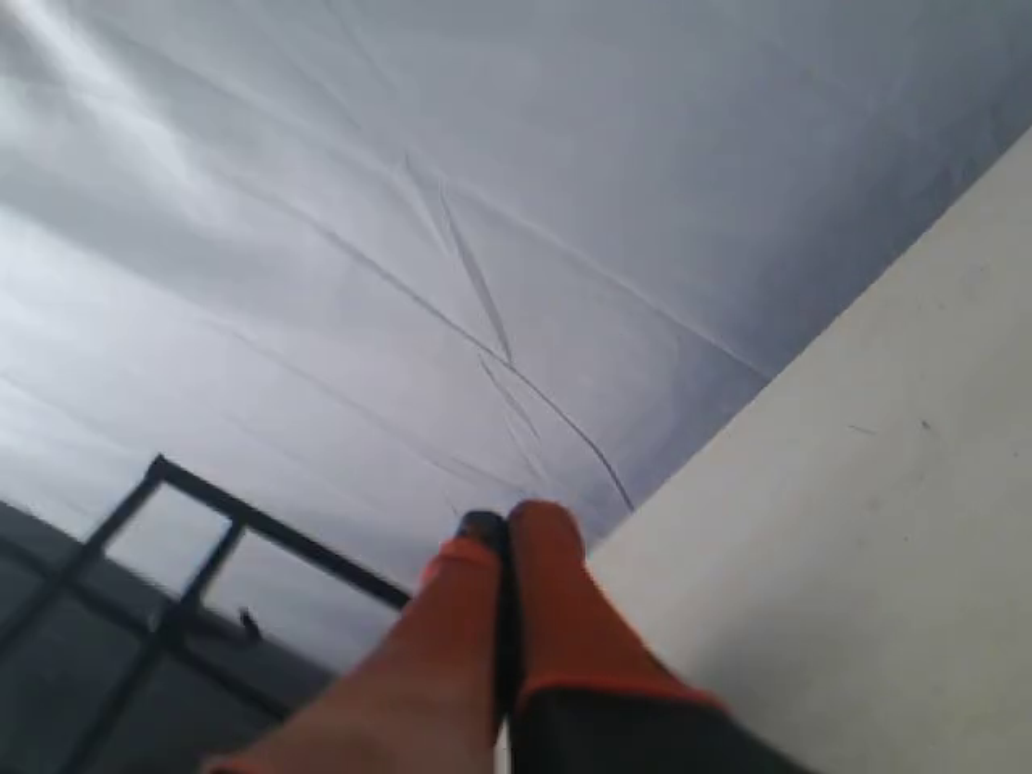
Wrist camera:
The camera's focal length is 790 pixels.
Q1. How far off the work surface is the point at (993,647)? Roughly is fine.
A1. 0 inches

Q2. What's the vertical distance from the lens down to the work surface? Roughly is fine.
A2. 12 inches

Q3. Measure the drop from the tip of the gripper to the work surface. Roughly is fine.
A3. 11 inches

